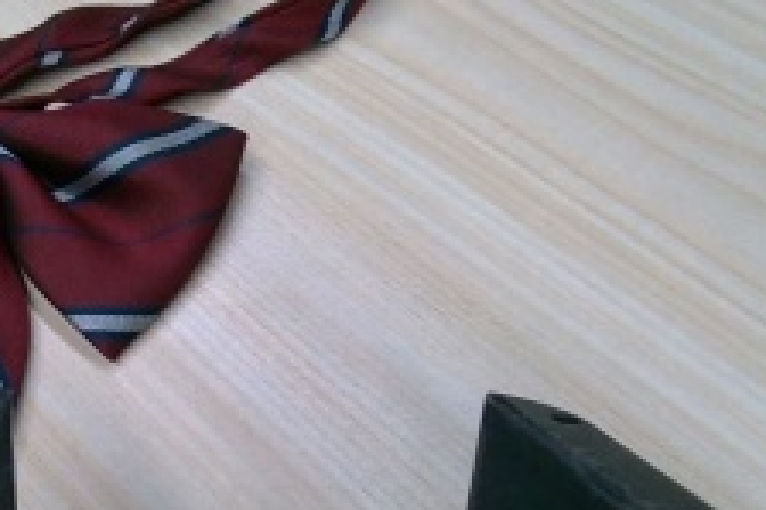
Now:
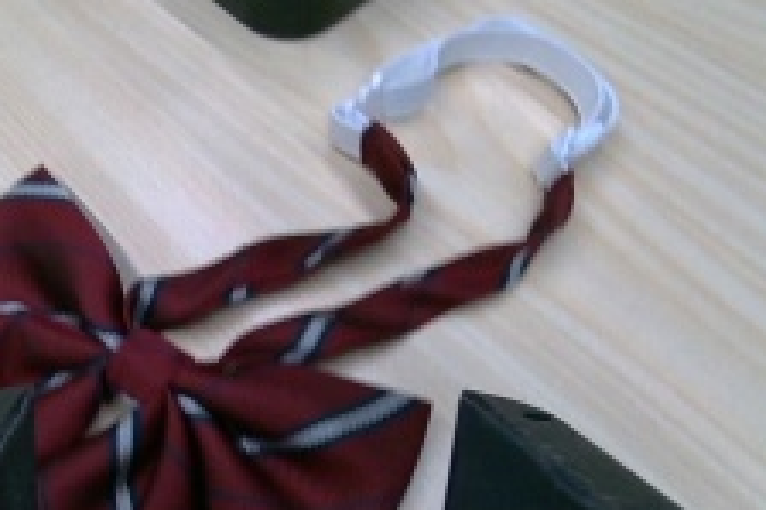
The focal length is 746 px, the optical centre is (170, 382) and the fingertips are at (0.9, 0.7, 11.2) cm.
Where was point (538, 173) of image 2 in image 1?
out of view
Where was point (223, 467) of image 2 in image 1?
[27, 201]
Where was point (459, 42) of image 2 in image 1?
out of view
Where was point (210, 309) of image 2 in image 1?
[20, 73]
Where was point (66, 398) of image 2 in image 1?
out of view
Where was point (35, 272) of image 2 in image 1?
out of view
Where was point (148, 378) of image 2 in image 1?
out of view
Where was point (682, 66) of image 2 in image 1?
out of view
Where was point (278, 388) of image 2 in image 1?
[82, 120]
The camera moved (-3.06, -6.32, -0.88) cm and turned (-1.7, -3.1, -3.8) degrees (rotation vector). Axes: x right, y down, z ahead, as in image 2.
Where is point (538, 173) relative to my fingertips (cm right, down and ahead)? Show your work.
Same point in image 1: out of view, so can't triangulate
Depth by eye ≈ 19.8 cm
Right of the camera = (x - centre x) × depth / focal length = (538 - 170) × 19.8 / 746 = 9.8 cm
Down from the camera = (y - centre y) × depth / focal length = (173 - 382) × 19.8 / 746 = -5.5 cm
Offset = (right, down, depth) - fingertips = (9.8, -5.5, 19.8) - (0.9, 0.7, 11.2) = (8.9, -6.2, 8.6) cm
Between the fingers? no
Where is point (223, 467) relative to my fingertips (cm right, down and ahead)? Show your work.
Same point in image 1: (27, 201)
Lens distortion: small
Corrected for the turn = (27, 201) rotated by (1.7, 3.1, 3.8) degrees = (80, 171)
Disparity in y = 171 - 467 = -296 px
Pixels from centre = 171 - 382 = -211 px
Depth = (focal length × move down - pixels from centre × move ahead) / disparity = (746 × (-6.32) - (-211) × (-0.88)) / (-296) = (-4714.72 - 185.68) / (-296) = -4900.4 / (-296) = 16.6 cm
Right of the camera = (x - centre x) × depth / focal length = (223 - 170) × 16.6 / 746 = 1.2 cm
Down from the camera = (y - centre y) × depth / focal length = (467 - 382) × 16.6 / 746 = 1.9 cm
Offset = (right, down, depth) - fingertips = (1.2, 1.9, 16.6) - (0.9, 0.7, 11.2) = (0.3, 1.2, 5.4) cm
Between the fingers? no
